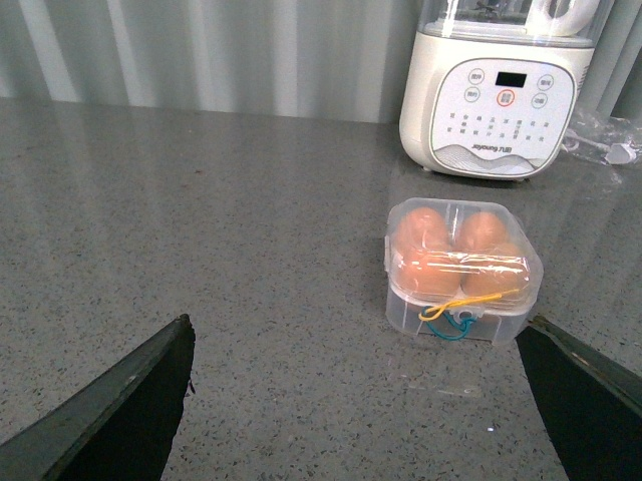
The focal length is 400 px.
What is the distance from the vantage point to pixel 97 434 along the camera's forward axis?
0.062m

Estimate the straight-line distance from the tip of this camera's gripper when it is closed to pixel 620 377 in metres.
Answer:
0.055

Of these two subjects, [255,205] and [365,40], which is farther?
[365,40]

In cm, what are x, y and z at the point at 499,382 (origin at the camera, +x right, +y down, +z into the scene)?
(11.7, 8.9, 26.0)

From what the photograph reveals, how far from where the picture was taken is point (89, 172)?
1.664ft

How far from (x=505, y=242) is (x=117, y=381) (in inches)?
11.12

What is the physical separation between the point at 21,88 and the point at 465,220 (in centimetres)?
88.8

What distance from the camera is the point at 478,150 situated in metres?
0.490

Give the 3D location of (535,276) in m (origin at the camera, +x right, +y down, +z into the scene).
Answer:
(0.140, 0.019, 0.259)

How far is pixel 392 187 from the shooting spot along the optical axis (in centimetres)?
50.9

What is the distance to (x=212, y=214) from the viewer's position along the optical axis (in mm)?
430

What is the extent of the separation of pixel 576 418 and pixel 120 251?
36.9 cm

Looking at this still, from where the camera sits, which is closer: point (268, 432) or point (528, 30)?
point (268, 432)

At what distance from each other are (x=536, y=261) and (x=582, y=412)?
0.209m

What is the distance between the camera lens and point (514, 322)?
27.7cm

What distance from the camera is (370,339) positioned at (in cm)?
28.6

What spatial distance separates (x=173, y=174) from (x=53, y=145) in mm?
220

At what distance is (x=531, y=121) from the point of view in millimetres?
465

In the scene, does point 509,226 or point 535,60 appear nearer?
point 509,226

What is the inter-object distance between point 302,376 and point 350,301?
0.274 ft

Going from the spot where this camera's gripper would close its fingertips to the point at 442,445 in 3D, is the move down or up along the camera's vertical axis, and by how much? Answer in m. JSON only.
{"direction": "down", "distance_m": 0.089}

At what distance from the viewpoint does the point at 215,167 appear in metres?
0.541

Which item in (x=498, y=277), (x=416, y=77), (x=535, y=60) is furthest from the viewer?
(x=416, y=77)

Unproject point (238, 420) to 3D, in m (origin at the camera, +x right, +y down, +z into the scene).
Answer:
(-0.047, 0.099, 0.227)

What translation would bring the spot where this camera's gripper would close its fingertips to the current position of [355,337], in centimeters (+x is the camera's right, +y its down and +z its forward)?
(1.6, 4.4, 18.6)

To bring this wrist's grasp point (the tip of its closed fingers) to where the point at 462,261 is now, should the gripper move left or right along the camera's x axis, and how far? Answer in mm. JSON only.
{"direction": "right", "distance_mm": 87}

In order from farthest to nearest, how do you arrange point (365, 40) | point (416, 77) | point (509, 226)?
point (365, 40) > point (416, 77) > point (509, 226)
